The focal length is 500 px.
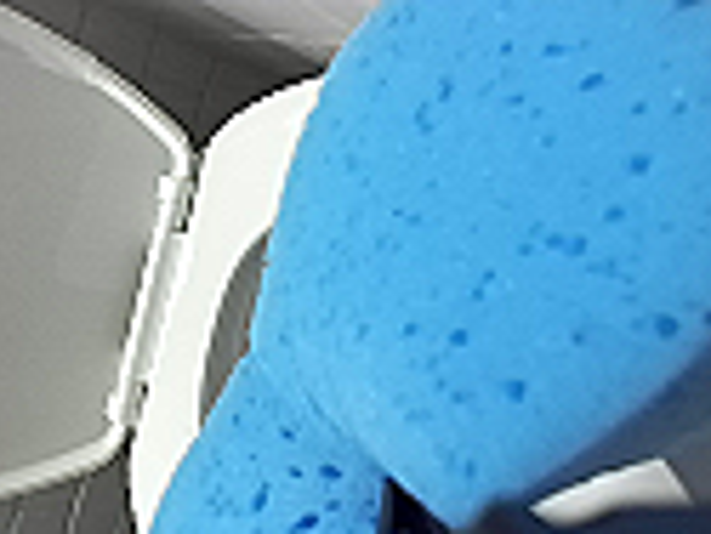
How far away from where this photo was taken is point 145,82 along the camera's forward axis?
2.105ft

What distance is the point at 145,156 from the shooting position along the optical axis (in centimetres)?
39.4

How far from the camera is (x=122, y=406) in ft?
1.32

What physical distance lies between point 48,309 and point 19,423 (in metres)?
0.09

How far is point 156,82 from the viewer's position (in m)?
0.65

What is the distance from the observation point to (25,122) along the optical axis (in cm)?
35.1

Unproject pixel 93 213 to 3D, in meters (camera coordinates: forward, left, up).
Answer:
(0.384, 0.205, 0.042)

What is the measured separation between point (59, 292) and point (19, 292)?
1.04 inches

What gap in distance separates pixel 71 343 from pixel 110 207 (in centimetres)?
11.4

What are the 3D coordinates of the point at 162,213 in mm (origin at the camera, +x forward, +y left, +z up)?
(398, 156, 44)

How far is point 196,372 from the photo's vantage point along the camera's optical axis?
0.37m

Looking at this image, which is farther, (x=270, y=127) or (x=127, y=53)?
(x=127, y=53)

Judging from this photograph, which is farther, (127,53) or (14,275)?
(127,53)

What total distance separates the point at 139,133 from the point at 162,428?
0.23m

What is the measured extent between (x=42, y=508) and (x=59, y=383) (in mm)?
489

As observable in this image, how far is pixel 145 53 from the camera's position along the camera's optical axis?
0.63 metres

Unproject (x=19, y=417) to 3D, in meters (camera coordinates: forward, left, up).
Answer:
(0.378, 0.261, -0.117)

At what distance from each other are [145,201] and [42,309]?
0.11 metres

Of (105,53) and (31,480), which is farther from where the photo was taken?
(105,53)

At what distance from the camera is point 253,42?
50.9 centimetres

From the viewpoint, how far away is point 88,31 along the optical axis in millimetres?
586
